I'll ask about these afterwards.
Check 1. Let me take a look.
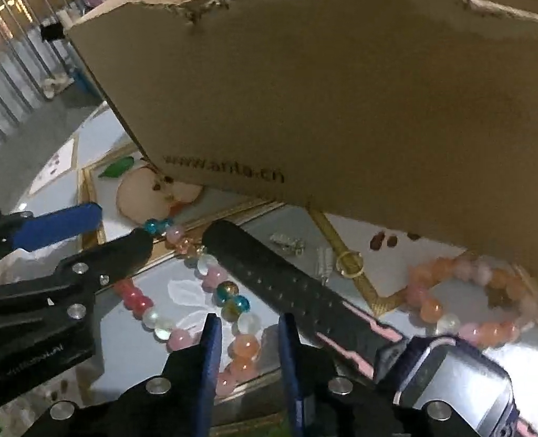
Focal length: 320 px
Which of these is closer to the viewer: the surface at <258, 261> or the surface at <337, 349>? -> the surface at <337, 349>
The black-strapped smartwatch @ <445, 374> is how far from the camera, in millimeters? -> around 88 millimeters
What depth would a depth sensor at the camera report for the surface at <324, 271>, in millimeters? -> around 124 millimeters
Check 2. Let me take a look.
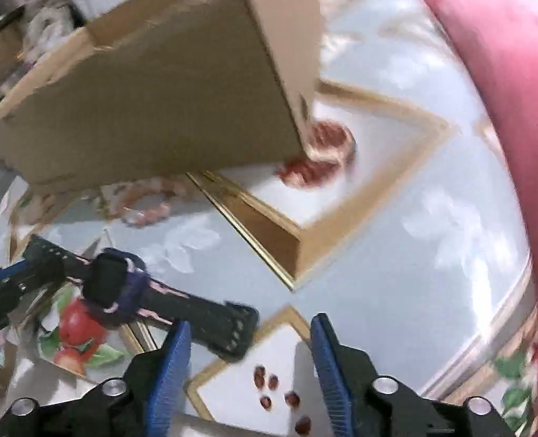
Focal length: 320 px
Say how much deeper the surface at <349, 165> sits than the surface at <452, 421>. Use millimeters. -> around 123 millimeters
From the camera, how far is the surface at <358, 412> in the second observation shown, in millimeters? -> around 67 millimeters
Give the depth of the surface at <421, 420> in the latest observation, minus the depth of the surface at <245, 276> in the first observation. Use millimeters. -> -69 millimeters
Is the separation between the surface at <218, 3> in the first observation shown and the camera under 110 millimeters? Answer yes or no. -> yes
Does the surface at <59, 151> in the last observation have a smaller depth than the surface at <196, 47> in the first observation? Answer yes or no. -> no
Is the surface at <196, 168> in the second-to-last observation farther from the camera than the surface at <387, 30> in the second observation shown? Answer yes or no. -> no
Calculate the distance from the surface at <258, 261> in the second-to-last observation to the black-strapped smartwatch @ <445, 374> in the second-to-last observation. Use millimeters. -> around 84 millimeters
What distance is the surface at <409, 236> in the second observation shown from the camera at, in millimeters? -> around 144 millimeters
